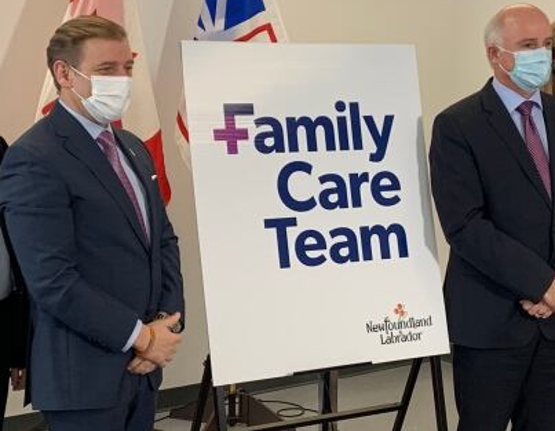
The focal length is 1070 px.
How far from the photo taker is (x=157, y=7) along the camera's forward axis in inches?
197

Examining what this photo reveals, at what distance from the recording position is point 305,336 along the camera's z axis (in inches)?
109

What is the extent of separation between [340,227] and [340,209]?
48mm

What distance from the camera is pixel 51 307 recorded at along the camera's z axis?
237 cm

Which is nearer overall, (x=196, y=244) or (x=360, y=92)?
(x=360, y=92)

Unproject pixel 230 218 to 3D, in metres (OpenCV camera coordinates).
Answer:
(-0.12, 0.01, 2.72)

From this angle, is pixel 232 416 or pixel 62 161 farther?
pixel 232 416

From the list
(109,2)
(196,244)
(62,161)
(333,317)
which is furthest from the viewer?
(196,244)

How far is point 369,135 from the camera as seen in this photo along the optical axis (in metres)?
2.94

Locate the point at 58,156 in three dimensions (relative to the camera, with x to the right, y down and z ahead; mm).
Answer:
(-491, -133, 2403)

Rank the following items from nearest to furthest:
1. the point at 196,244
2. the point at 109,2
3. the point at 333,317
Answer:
the point at 333,317, the point at 109,2, the point at 196,244

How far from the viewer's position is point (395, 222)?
2951mm

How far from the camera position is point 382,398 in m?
5.41

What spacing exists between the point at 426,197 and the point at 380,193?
16 centimetres

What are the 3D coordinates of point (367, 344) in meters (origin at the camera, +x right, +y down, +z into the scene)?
(0.24, 0.34, 2.86)

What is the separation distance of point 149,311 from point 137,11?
7.41 feet

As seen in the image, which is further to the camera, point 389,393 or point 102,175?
point 389,393

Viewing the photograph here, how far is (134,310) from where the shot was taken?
249cm

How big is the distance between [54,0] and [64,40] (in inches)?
90.7

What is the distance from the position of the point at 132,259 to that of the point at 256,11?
233 centimetres

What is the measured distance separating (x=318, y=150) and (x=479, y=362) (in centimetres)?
75

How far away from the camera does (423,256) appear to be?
9.77 feet

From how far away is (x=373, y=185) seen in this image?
292 cm
